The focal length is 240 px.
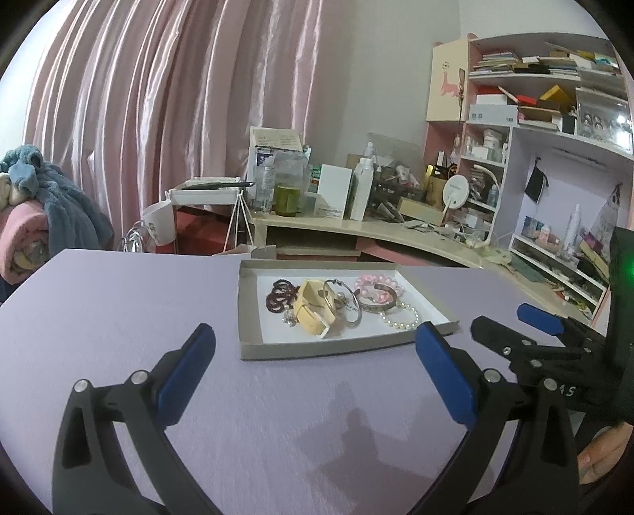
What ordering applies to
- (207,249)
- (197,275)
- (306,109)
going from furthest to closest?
(306,109) > (207,249) > (197,275)

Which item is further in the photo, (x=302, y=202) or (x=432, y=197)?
(x=432, y=197)

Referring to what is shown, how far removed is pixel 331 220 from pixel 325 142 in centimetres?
46.9

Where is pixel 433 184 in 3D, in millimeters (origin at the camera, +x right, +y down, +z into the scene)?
(605, -388, 1116)

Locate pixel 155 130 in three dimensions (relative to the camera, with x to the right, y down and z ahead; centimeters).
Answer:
(-65.4, -52.1, 73.0)

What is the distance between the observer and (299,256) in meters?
0.813

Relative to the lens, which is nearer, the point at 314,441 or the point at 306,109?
the point at 314,441

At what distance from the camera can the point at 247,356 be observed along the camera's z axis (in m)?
0.226

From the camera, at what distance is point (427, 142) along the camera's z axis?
1.183 meters

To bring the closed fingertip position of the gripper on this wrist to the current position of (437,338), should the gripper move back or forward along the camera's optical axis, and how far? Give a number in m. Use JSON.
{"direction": "back", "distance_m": 0.039}

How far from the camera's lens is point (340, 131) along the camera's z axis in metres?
1.059

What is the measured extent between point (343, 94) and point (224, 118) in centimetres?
57.0

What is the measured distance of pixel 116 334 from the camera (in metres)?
0.207

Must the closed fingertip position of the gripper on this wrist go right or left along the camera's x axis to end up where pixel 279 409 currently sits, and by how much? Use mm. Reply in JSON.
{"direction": "left", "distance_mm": 32}

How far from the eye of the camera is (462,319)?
0.355m

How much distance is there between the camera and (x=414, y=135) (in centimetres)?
115.4

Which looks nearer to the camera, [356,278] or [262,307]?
[262,307]

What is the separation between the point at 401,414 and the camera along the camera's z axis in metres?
0.188

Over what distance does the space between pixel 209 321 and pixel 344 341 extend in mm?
164

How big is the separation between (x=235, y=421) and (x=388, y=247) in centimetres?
76.9

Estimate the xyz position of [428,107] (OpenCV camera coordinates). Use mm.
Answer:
(646, -873, 1102)

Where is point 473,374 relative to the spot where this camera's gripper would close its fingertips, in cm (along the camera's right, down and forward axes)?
(5.6, 0.6, -6.4)

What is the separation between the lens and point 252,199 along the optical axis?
775mm

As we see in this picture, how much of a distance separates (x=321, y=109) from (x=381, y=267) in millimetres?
892

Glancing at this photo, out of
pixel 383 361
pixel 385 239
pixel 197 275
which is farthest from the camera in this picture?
pixel 385 239

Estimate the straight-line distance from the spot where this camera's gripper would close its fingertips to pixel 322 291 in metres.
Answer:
0.198

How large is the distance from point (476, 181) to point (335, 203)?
0.745 metres
